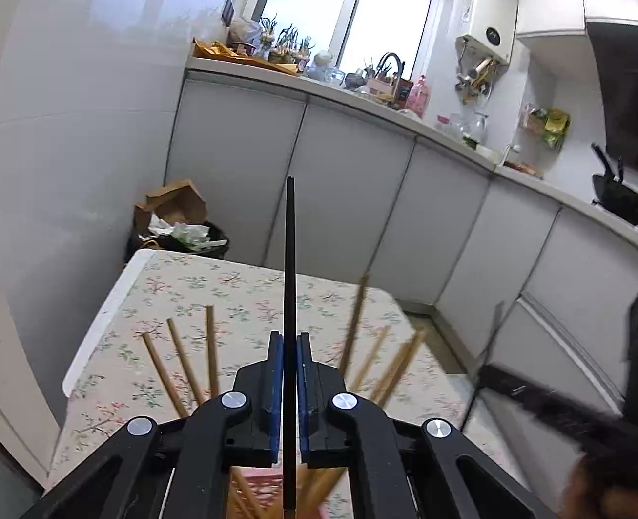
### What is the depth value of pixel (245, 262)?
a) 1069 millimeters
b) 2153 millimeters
a

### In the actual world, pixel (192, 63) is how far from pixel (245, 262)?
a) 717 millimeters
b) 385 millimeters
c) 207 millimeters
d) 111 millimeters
a

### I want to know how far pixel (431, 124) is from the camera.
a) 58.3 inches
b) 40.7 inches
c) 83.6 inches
a

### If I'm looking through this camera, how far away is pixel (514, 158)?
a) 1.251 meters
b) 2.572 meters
a

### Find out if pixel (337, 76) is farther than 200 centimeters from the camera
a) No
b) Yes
a

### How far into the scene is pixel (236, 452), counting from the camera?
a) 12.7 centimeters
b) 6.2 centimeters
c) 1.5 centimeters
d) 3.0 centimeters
b

